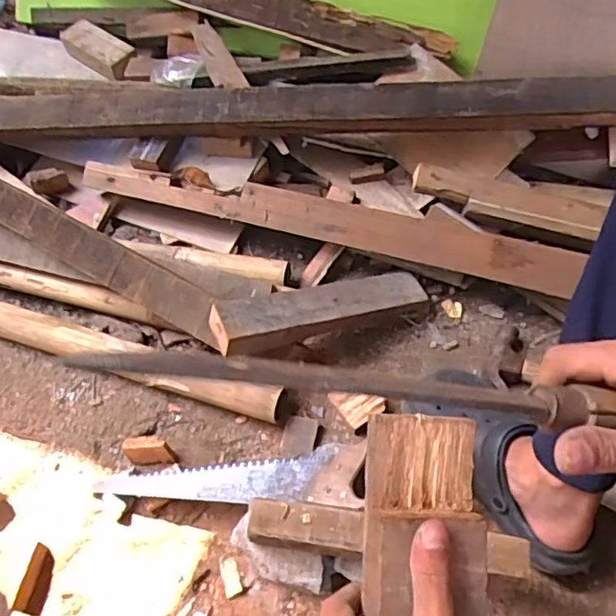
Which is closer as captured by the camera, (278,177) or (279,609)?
(279,609)

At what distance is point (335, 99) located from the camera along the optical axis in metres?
0.900

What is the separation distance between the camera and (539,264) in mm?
799

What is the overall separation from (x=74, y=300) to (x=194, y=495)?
1.219 feet

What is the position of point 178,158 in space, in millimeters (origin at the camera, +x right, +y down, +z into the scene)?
(-212, -245, 1000)

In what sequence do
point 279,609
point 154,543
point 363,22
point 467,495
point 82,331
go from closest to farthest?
point 467,495 → point 279,609 → point 154,543 → point 82,331 → point 363,22

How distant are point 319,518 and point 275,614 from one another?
155 millimetres

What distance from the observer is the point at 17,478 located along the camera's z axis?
0.763m

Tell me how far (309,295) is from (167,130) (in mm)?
370

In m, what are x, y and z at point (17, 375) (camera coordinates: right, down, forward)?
(-0.407, 0.095, 0.854)

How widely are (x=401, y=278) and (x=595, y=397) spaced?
1.837 ft

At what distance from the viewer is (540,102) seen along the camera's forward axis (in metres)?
0.867

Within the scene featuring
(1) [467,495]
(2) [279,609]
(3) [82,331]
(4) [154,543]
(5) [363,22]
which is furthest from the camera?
(5) [363,22]

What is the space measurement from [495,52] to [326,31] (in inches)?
10.85

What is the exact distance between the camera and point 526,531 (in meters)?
0.655

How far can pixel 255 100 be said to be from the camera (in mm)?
919

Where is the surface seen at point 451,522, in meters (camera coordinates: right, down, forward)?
(0.079, 0.119, 0.336)

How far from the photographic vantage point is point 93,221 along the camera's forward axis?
3.261ft

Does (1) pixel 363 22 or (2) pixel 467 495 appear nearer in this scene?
(2) pixel 467 495

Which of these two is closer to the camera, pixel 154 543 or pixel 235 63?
pixel 154 543

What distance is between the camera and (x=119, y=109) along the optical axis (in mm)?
942

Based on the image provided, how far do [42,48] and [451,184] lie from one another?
0.807 metres

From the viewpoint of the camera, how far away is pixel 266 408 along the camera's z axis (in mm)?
763
